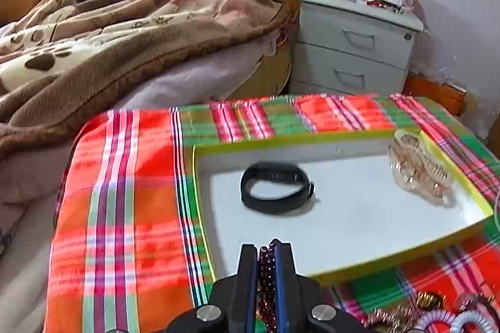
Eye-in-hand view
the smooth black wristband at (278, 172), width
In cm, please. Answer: 6.9 centimeters
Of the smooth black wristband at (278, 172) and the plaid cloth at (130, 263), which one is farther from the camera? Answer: the smooth black wristband
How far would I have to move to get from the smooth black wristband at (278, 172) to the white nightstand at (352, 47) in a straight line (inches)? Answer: 30.2 inches
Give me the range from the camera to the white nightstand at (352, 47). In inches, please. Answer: 34.8 inches
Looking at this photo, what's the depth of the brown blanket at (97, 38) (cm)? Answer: 68.3 centimeters
